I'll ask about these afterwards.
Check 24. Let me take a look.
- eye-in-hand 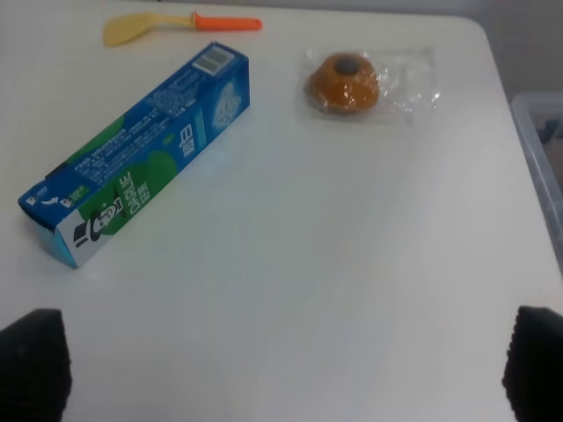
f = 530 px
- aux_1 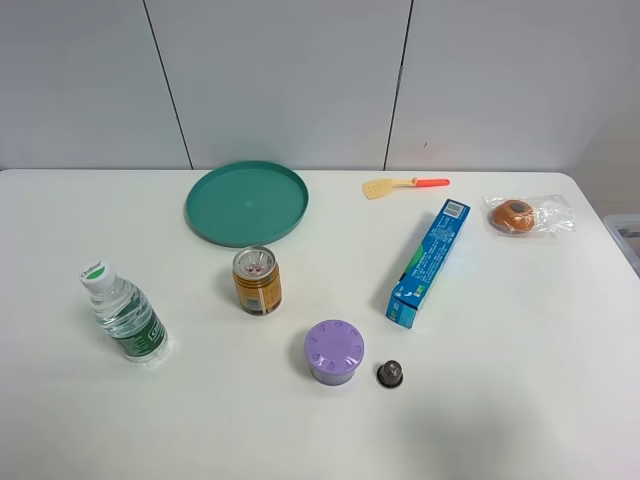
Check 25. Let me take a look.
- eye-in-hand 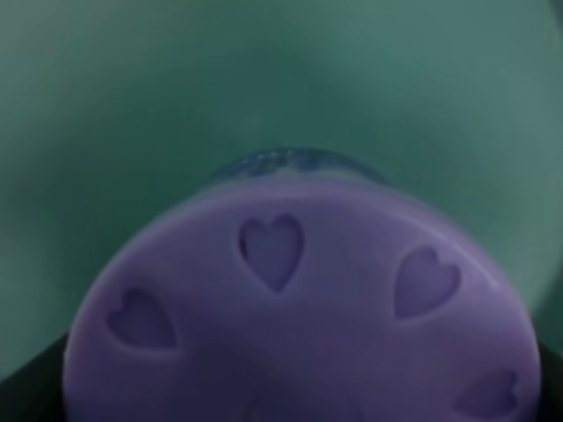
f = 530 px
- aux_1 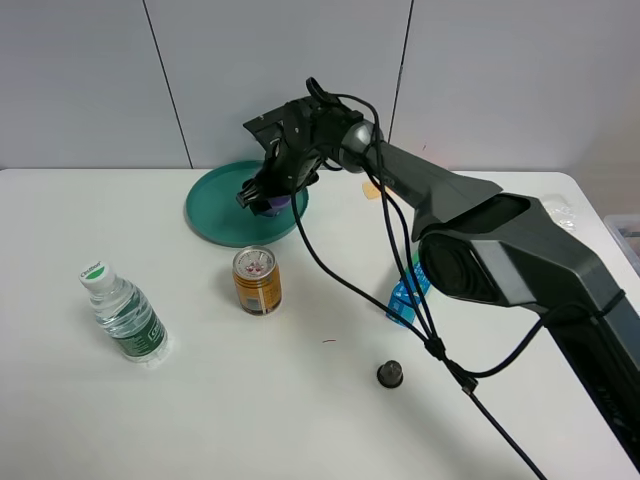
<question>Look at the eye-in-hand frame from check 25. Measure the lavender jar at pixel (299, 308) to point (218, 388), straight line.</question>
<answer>0.7 inches</answer>
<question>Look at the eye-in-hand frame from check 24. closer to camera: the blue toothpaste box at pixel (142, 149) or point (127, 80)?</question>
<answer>the blue toothpaste box at pixel (142, 149)</answer>
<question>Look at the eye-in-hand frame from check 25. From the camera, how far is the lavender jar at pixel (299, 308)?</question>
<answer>2.9 inches</answer>
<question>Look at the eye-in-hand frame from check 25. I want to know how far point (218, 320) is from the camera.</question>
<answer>2.9 inches</answer>
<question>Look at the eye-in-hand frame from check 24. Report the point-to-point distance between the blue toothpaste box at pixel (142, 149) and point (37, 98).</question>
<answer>7.4 inches</answer>
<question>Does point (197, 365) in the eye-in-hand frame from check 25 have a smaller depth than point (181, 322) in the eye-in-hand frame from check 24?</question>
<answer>yes</answer>
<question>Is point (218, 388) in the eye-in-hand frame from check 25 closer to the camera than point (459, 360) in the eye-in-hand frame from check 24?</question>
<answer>yes</answer>
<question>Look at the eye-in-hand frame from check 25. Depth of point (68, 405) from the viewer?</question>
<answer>3.2 inches</answer>
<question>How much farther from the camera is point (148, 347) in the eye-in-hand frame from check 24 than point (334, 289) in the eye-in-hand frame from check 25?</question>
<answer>12.6 inches</answer>
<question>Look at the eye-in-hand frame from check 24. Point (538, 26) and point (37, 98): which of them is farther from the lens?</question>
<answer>point (538, 26)</answer>
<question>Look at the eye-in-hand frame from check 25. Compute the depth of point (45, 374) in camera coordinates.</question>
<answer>3.4 inches</answer>
